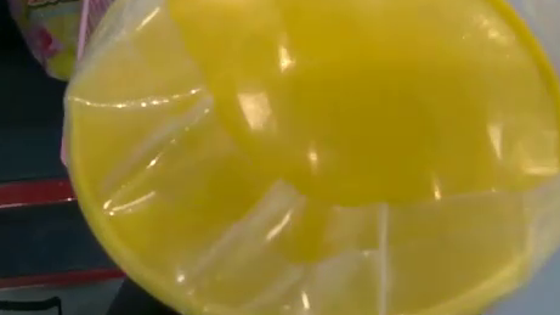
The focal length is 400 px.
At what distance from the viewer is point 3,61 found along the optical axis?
0.63 metres

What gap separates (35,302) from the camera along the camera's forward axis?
93.1 cm

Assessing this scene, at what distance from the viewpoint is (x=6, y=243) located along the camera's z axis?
897 millimetres

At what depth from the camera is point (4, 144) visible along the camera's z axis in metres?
0.58

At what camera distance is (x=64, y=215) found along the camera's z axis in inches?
36.75

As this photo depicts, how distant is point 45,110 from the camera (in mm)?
607

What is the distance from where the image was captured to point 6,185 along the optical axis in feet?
1.82
